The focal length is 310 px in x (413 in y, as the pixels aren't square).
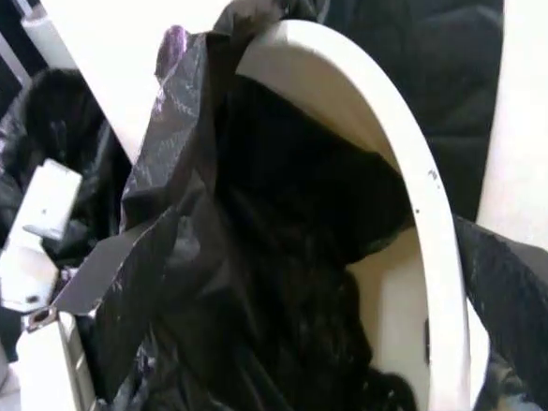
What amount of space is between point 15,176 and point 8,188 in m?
0.026

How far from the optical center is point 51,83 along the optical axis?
662mm

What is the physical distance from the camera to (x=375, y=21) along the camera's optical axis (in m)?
0.349

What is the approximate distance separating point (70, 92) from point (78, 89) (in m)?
0.016

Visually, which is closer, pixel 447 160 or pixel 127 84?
pixel 447 160

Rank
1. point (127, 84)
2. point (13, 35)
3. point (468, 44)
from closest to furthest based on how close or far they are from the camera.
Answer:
point (468, 44)
point (127, 84)
point (13, 35)

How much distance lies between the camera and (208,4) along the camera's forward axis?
44.9 cm

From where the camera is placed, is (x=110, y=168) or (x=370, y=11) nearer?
(x=370, y=11)

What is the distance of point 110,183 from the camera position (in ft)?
2.335

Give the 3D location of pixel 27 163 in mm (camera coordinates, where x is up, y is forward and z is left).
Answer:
(65, 614, 504)

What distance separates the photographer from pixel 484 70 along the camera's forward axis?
0.328 m

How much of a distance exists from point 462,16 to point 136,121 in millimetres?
607

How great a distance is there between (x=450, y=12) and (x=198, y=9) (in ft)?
1.108

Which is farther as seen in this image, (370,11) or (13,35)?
(13,35)

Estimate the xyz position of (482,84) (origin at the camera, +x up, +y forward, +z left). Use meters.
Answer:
(0.099, 0.333, -0.228)

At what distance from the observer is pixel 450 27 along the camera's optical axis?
324 millimetres

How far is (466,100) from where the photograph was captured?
1.141 ft

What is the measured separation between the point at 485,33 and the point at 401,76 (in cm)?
8.5

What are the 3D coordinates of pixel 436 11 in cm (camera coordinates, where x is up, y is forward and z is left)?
(15.3, 32.2, -17.1)

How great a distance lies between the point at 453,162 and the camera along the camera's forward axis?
0.380 m

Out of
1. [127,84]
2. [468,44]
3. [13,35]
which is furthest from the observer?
[13,35]

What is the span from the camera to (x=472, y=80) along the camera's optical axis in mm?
337

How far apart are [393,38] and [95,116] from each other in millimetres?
643
